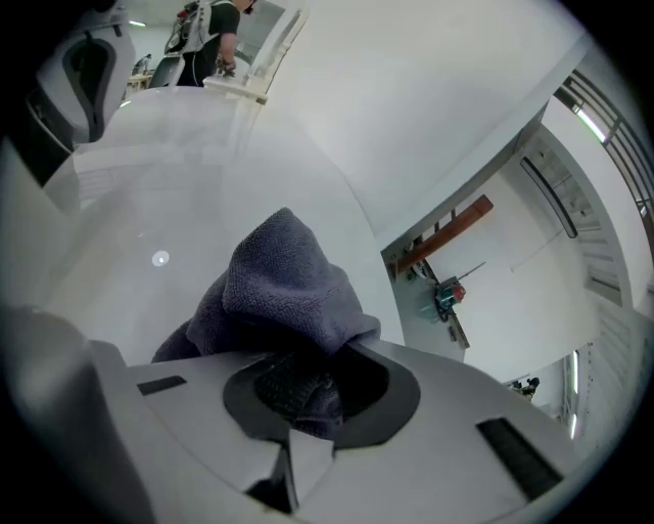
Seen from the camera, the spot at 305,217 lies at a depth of 0.186 meters.
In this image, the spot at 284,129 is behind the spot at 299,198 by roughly 0.155 meters.
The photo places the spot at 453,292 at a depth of 2.106 meters.
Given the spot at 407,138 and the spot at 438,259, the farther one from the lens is the spot at 438,259.
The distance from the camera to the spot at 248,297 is 0.075 meters.
